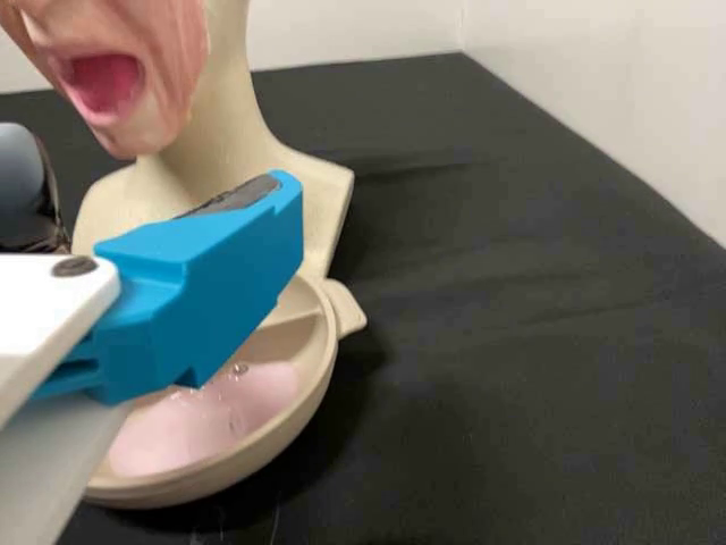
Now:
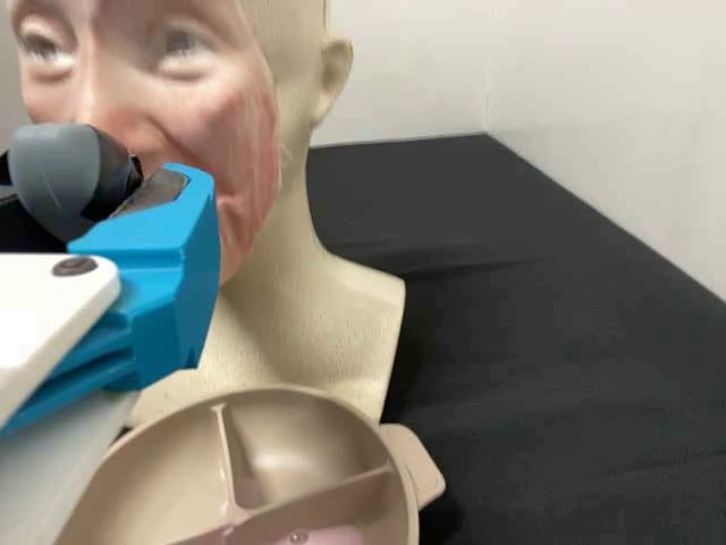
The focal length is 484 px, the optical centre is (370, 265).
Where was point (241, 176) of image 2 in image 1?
[165, 28]
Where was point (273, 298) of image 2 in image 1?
[221, 173]
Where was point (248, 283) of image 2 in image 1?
[195, 158]
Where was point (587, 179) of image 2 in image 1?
[549, 88]
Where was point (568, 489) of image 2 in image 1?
[483, 334]
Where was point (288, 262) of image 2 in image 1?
[233, 139]
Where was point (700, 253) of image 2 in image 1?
[640, 147]
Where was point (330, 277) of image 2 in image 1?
[277, 159]
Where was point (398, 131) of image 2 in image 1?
[374, 50]
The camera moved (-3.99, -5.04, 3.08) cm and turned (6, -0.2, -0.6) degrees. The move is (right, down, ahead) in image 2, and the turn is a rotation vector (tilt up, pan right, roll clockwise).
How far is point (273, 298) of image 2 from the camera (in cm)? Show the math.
Match in image 1: (221, 173)
Lens distortion: small
Without the rotation = (221, 173) rotated by (-6, 0.2, 0.6) degrees = (226, 223)
Parallax in y = 223 - 298 = -75 px
Pixels from centre = 223 - 265 = -42 px
Depth = (focal length * move down - pixels from centre * move ahead) / parallax = (484 * (-5.04) - (-42) * 3.08) / (-75) = (-2439.36 - (-129.36)) / (-75) = -2310 / (-75) = 30.8 cm
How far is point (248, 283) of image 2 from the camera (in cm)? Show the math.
Match in image 1: (195, 158)
Lens distortion: small
Without the rotation = (195, 158) rotated by (-6, 0.2, 0.6) degrees = (201, 208)
Parallax in y = 208 - 283 = -75 px
Pixels from centre = 208 - 265 = -57 px
Depth = (focal length * move down - pixels from centre * move ahead) / parallax = (484 * (-5.04) - (-57) * 3.08) / (-75) = (-2439.36 - (-175.56)) / (-75) = -2263.8 / (-75) = 30.2 cm
